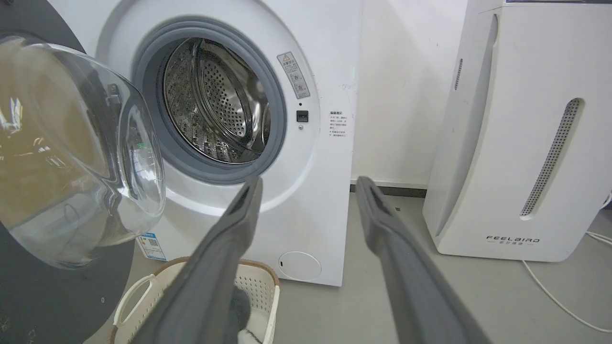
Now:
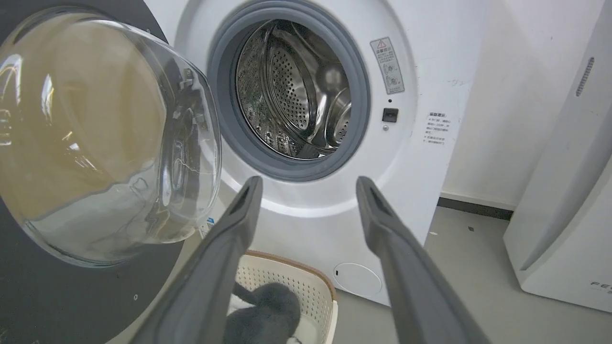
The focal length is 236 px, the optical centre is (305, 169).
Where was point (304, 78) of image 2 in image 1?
[236, 88]
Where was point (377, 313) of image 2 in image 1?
[322, 294]
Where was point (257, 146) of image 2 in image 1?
[193, 155]
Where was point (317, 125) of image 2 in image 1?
[255, 131]
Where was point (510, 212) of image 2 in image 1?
[425, 190]
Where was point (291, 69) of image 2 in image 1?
[223, 80]
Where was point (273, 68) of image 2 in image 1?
[205, 79]
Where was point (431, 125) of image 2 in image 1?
[333, 122]
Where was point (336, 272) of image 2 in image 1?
[281, 263]
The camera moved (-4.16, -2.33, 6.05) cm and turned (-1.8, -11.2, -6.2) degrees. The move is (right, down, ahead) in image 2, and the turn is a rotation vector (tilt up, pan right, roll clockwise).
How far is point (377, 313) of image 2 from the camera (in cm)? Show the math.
In image 1: (322, 294)
Lens distortion: small
Without the rotation = (322, 294) rotated by (1.8, 11.2, 6.2) degrees = (355, 292)
Parallax in x = 355 - 377 = -22 px
Pixels from centre = 355 - 305 = 50 px
Depth = (focal length · move right - pixels from centre · move ahead) / parallax = (236 · (-4.16) - 50 · 6.05) / (-22) = (-981.76 - 302.5) / (-22) = -1284.26 / (-22) = 58.4 cm
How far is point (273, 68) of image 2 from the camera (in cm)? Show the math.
In image 1: (205, 79)
Lens distortion: small
Without the rotation = (205, 79) rotated by (1.8, 11.2, 6.2) degrees = (265, 68)
Parallax in x = 265 - 273 = -8 px, too small to triangulate
Depth ≈ 81.9 cm
